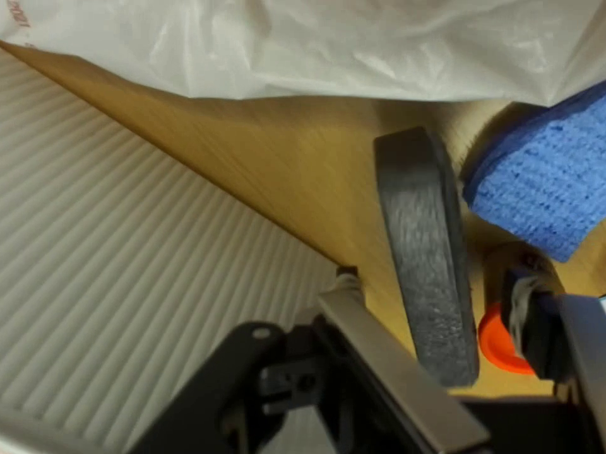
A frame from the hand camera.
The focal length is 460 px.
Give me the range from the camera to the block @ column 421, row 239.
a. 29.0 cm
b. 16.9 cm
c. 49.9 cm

b.

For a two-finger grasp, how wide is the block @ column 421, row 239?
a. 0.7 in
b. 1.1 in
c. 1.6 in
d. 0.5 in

b.

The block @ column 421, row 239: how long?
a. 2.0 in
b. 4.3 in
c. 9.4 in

b.

